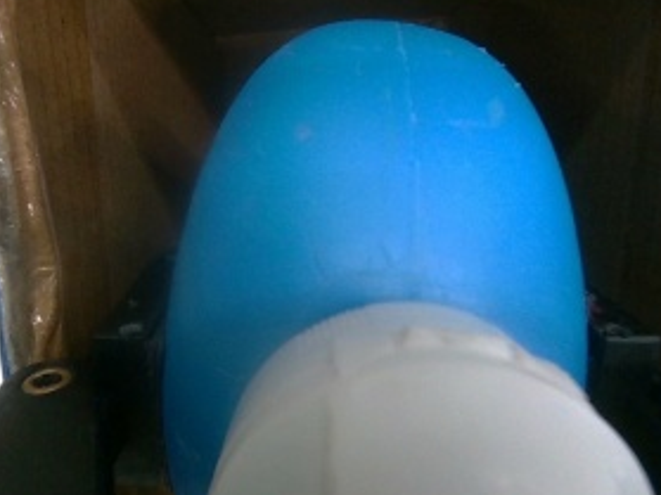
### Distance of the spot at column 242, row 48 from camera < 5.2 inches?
No

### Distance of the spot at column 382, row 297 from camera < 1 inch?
No

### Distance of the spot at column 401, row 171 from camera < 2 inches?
No

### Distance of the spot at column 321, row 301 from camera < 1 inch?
No

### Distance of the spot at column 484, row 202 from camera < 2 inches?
No

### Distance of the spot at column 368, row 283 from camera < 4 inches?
Yes

